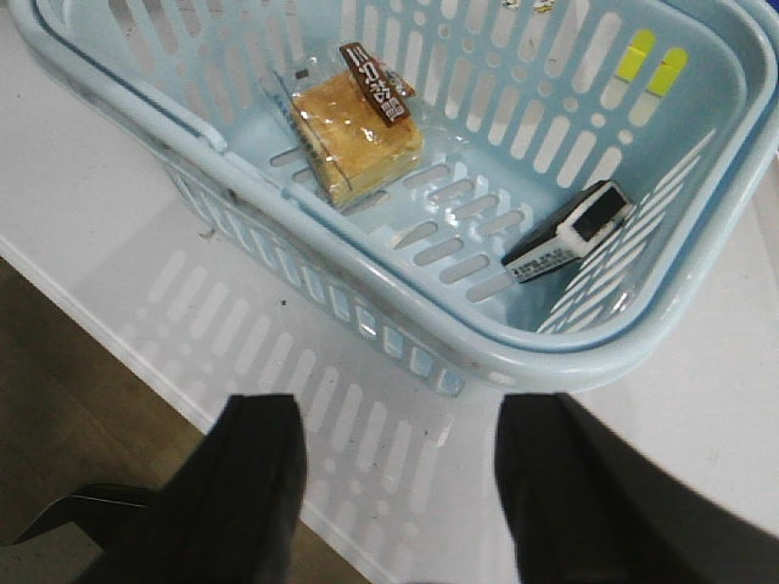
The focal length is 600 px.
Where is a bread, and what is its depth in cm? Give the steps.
Location: (358, 155)
Edges: (327, 80), (384, 182)
Size in the image = √((384 - 327)² + (182 - 80)²) = 117 px
Actual size ≈ 8.0 cm
Depth = focal length × actual size / size in the image = 600 × 8.0 / 117 = 41.0 cm
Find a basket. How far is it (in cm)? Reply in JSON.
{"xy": [645, 94], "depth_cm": 33.5}
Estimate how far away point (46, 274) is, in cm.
40.5
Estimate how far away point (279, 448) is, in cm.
9.4
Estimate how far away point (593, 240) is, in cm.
34.7
